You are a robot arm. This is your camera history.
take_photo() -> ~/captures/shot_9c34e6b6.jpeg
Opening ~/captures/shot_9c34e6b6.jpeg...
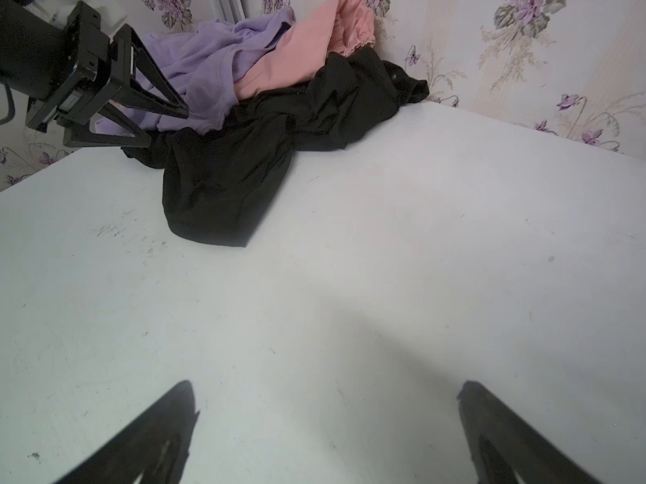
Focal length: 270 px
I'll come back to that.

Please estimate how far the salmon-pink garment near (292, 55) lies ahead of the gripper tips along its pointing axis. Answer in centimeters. 39.1 cm
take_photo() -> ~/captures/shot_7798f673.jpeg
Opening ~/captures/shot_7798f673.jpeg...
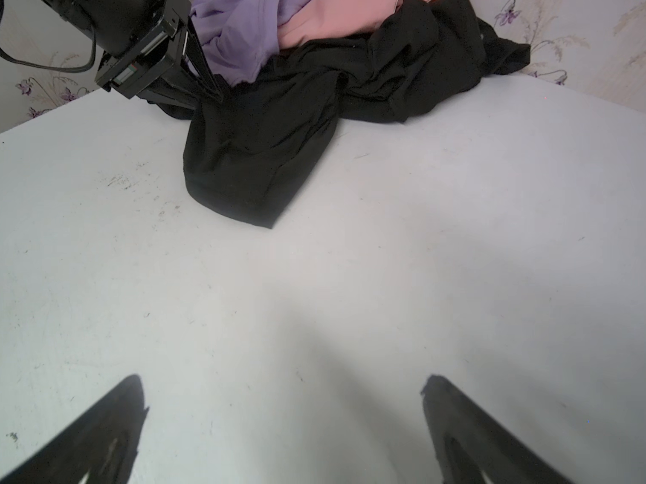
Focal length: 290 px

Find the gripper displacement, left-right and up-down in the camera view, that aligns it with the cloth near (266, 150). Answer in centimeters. 1.1 cm to the left, then 2.2 cm up
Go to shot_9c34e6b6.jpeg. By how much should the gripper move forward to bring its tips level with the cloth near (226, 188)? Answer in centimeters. 25.6 cm
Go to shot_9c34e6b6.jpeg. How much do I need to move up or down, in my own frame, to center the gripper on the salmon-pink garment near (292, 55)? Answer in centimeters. 13.3 cm up
